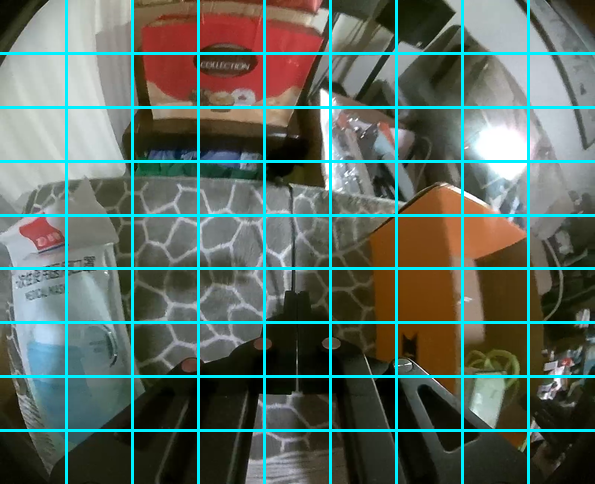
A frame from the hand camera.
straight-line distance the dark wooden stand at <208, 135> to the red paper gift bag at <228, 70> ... 15.5 cm
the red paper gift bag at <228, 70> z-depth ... 31.0 cm
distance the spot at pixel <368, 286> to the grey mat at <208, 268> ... 12.8 cm
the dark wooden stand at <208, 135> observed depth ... 42.7 cm
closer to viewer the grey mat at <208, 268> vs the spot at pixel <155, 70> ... the grey mat at <208, 268>
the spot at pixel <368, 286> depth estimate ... 18.3 cm
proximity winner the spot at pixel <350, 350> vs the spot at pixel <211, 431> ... the spot at pixel <211, 431>
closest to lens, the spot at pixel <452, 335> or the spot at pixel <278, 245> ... the spot at pixel <452, 335>
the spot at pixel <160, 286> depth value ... 13.4 cm
